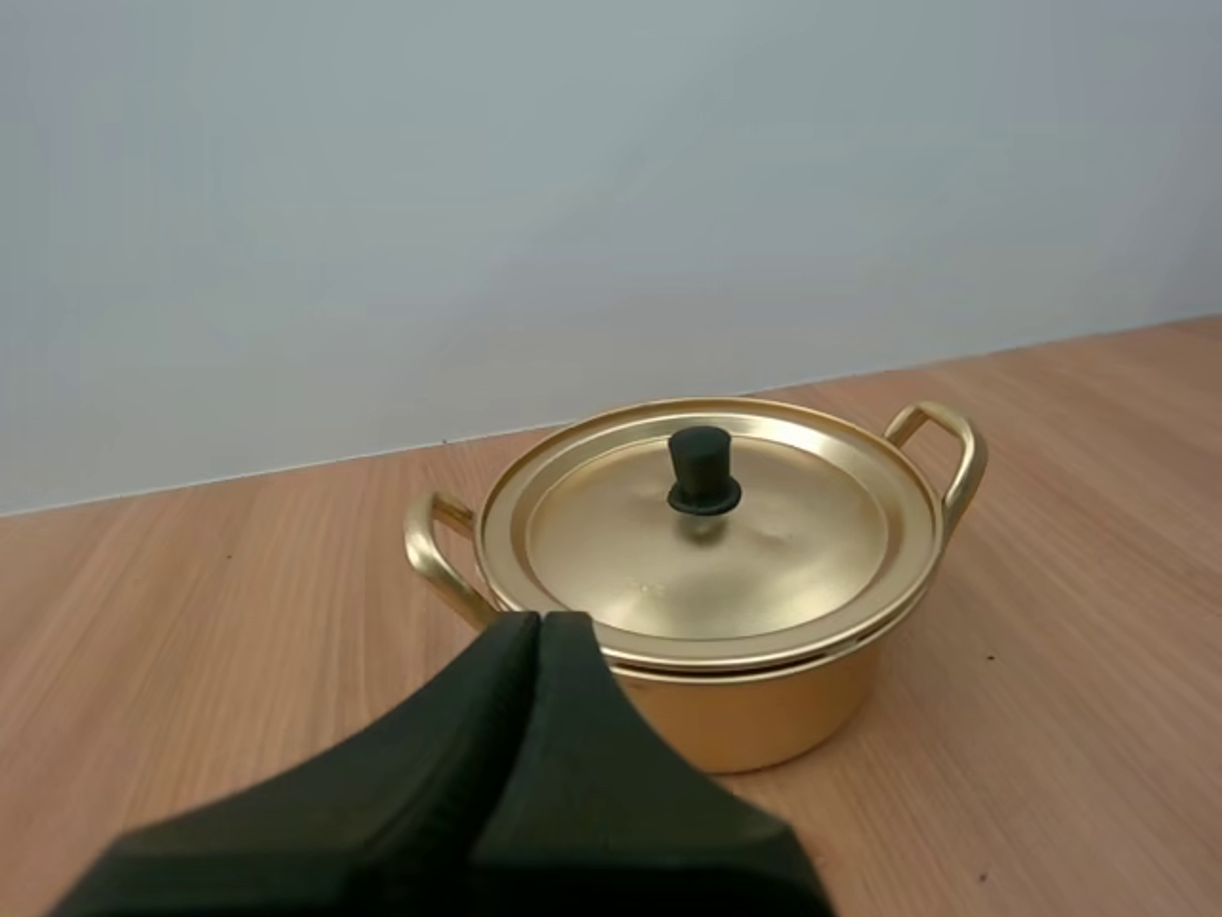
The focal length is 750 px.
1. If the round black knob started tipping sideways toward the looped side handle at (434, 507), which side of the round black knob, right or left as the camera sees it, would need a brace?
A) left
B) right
A
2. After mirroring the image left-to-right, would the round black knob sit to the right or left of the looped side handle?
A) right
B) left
B
